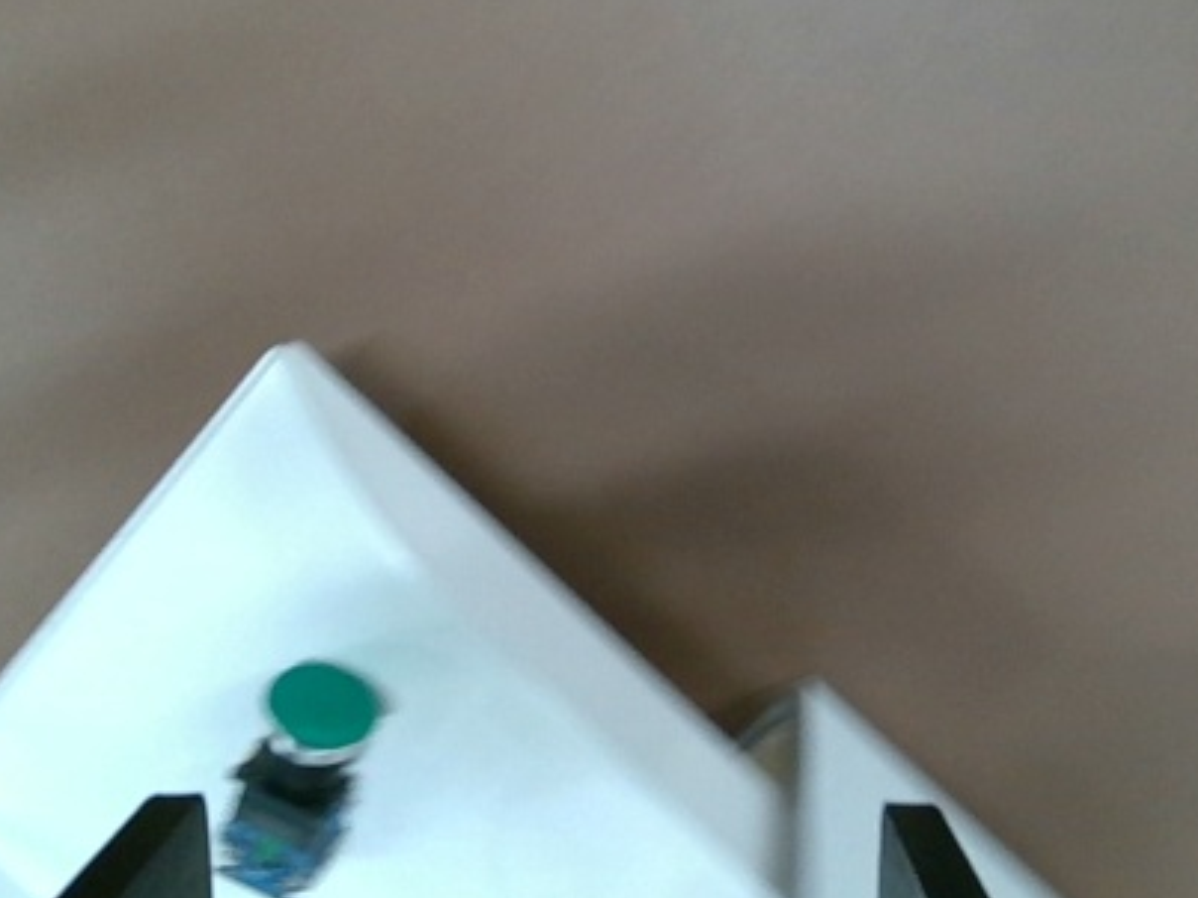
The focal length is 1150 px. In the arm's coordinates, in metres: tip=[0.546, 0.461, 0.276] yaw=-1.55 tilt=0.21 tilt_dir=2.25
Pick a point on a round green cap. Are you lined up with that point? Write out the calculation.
Round green cap: at (322, 706)
Where the gripper would land: (717, 394)
Error right in the picture: about -0.124 m
Error up in the picture: about -0.089 m
Picture right, in the arm's axes = (cos(yaw), sin(yaw)) = (cos(-1.55), sin(-1.55)) = (0.021, -1.000)
Picture up, in the arm's axes = (-sin(yaw), cos(yaw)) = (1.000, 0.021)
Move = error right * picture right + error up * picture up = -0.124 * (0.021, -1.000) + (-0.089) * (1.000, 0.021) = (-0.092, 0.122) m
Target = tip + move = (0.546, 0.461) + (-0.092, 0.122) = (0.454, 0.583) m
Length of the move = sqrt((-0.092)^2 + 0.122^2) = 0.153 m
Lined up (within 0.02 m)? 0.153 >= 0.02, so no
